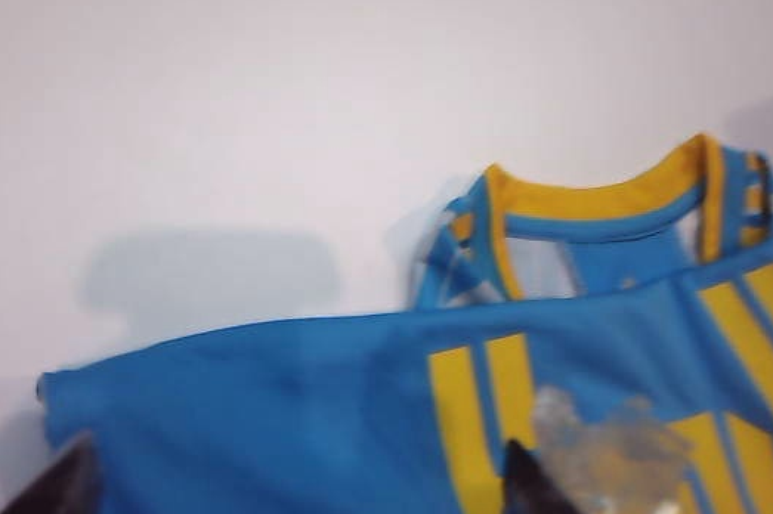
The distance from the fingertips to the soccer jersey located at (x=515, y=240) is 204 mm.
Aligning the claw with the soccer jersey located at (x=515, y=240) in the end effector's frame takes 72 mm right and 75 mm down.
